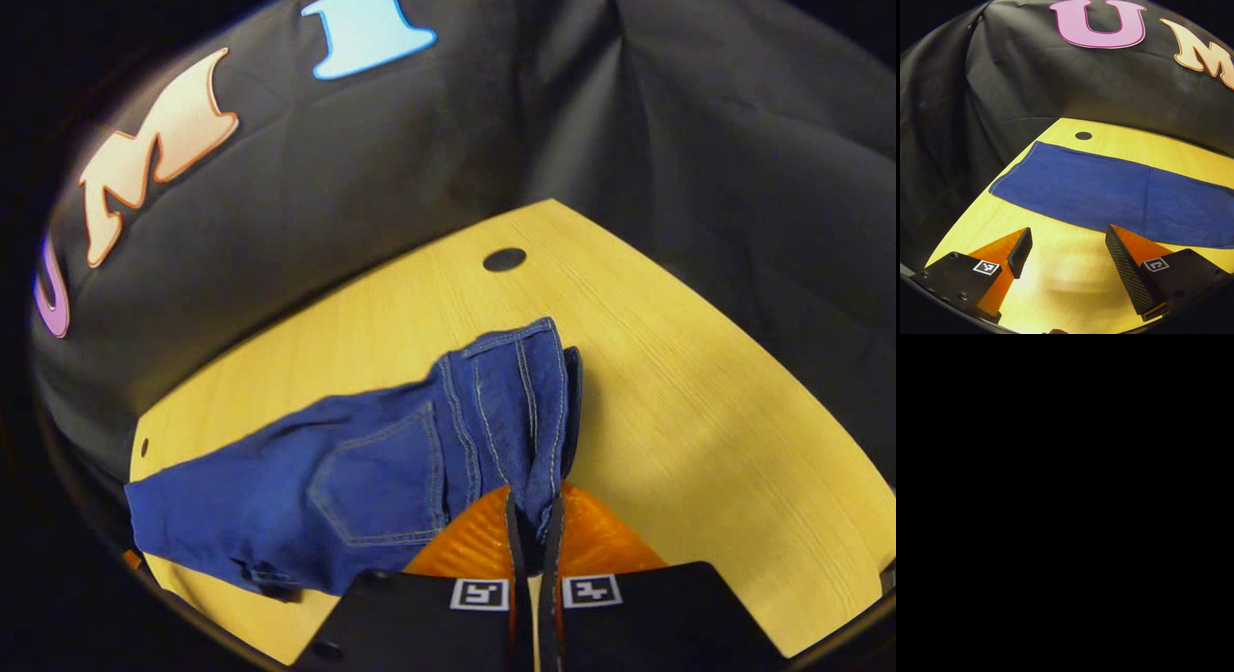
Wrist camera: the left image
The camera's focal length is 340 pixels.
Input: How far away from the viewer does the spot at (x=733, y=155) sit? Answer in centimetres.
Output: roughly 29.4 cm
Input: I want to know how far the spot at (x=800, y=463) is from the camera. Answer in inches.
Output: roughly 4.5 in
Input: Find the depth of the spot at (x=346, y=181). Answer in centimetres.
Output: roughly 37.9 cm
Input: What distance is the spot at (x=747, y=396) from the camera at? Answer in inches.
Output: roughly 6.6 in
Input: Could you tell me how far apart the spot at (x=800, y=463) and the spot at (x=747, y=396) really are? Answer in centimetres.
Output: roughly 7.6 cm
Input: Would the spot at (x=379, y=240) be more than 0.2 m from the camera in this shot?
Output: yes
